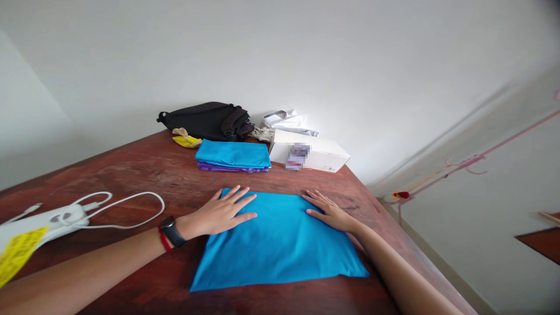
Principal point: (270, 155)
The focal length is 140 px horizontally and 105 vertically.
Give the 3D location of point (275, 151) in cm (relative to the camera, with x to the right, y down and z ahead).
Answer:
(2.0, -2.5, 58.3)

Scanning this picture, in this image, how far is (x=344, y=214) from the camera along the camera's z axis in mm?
357

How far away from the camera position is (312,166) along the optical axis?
60.3 centimetres

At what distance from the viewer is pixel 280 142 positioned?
56.7cm

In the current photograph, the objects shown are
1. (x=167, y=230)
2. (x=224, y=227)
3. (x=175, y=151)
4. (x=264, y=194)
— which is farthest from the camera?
(x=175, y=151)

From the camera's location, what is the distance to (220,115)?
0.715 metres

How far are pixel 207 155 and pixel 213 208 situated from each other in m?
0.208

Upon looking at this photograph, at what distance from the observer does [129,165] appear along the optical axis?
43.3cm

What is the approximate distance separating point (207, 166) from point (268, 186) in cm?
21.9

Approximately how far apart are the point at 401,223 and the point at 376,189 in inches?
16.53

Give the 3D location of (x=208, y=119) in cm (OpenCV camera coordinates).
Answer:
(-31.9, -24.1, 68.4)

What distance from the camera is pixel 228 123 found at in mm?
686

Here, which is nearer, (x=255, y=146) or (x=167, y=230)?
(x=167, y=230)

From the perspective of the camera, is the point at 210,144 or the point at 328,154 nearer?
the point at 210,144

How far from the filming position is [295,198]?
431 mm

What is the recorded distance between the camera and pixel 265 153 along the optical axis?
0.528 meters

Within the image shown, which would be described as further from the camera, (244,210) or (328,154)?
(328,154)

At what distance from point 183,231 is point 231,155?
0.959ft

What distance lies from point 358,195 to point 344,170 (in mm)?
206

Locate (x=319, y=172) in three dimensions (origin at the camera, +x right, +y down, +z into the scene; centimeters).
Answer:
(22.1, 10.4, 61.6)

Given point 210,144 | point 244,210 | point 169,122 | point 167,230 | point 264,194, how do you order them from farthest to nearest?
point 169,122 → point 210,144 → point 264,194 → point 244,210 → point 167,230

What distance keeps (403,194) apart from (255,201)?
1.521 metres

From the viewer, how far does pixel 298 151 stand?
547mm
